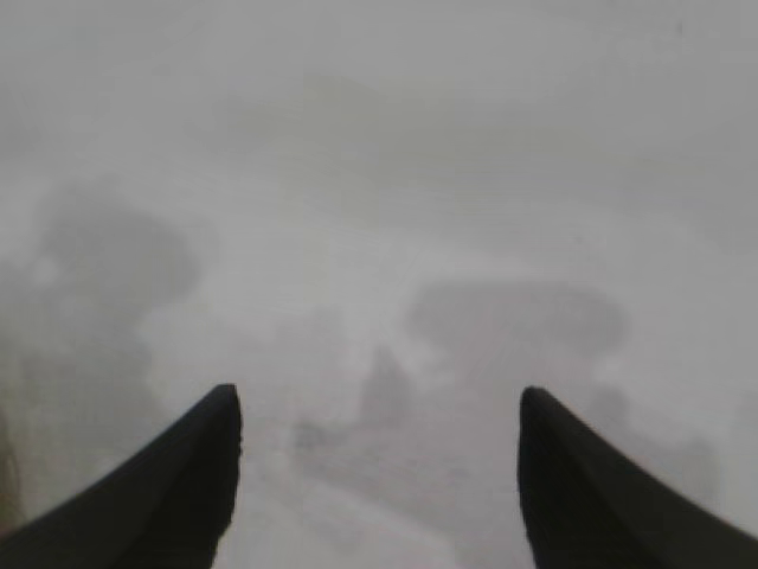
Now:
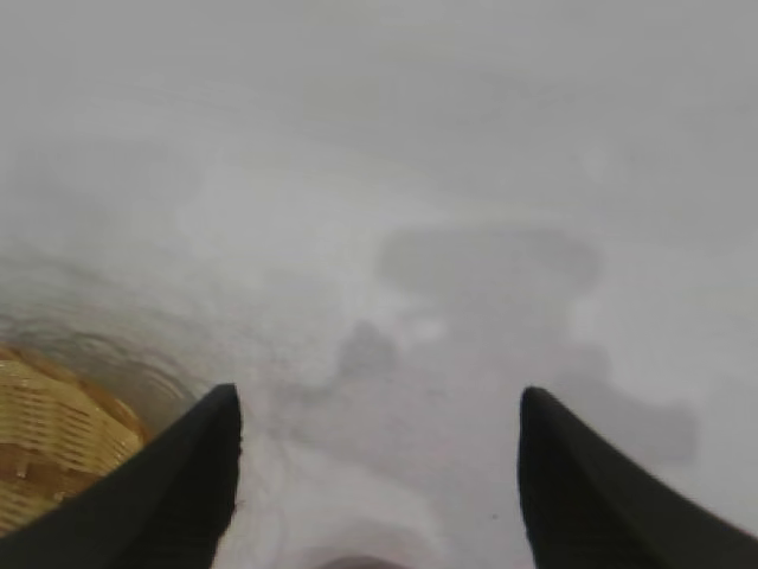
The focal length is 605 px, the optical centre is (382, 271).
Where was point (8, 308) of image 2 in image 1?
[49, 403]
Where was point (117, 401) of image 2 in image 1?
hidden
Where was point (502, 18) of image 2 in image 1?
[508, 115]
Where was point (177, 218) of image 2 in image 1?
[208, 311]
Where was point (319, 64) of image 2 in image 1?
[339, 163]
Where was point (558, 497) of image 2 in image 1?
on the gripper
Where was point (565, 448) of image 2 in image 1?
on the gripper
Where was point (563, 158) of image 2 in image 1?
[574, 243]
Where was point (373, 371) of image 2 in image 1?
[400, 457]
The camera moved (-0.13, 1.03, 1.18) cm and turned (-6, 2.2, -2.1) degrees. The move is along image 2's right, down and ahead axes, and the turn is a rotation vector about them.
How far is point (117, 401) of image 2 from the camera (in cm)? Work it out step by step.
In image 1: hidden, so can't triangulate
Depth ≈ 25.6 cm
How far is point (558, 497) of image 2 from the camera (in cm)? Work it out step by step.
In image 1: it moves with the camera, so can't triangulate
Depth ≈ 9.9 cm
